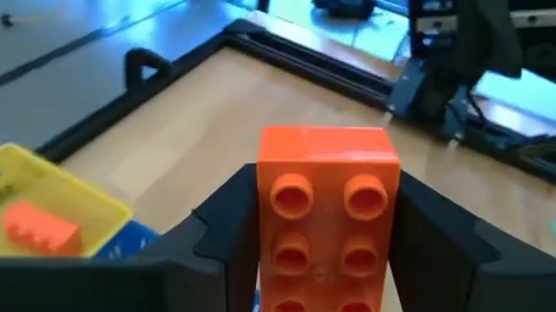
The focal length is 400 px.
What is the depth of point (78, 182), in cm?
36.2
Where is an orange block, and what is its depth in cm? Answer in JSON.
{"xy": [39, 232], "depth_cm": 33.1}
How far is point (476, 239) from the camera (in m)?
0.065
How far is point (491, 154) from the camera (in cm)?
61.6
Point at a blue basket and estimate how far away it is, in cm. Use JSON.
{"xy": [134, 235], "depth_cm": 34.1}
